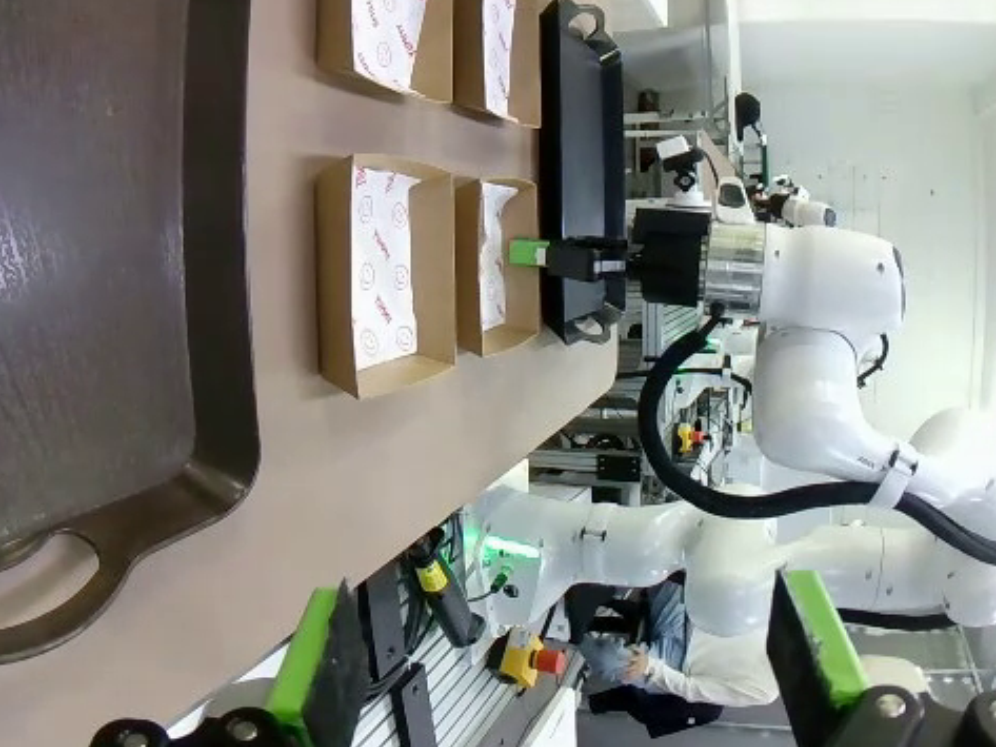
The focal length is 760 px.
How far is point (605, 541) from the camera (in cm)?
99.8
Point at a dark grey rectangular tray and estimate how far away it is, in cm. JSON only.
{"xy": [70, 392], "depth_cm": 26.4}
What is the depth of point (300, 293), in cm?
41.9
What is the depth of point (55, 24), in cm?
24.0
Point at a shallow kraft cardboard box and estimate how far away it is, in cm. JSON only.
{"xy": [430, 196], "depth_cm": 54.1}
